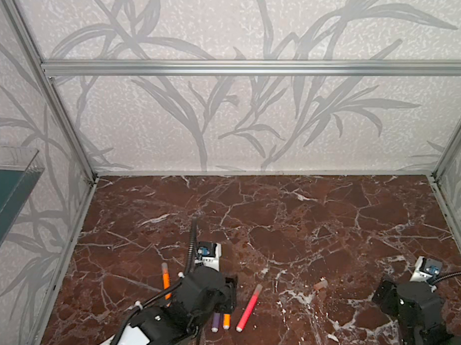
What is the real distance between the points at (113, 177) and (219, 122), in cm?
41.5
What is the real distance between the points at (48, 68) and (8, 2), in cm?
17.1
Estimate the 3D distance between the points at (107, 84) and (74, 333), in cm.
66.7
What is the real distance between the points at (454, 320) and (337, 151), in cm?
60.1
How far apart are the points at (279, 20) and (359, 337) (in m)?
0.799
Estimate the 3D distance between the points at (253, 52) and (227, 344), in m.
0.742
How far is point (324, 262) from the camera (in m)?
1.021
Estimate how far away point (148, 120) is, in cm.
111.8
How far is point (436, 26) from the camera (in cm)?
91.1
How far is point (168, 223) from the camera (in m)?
1.111
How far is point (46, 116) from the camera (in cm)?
102.9
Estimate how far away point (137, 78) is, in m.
1.012
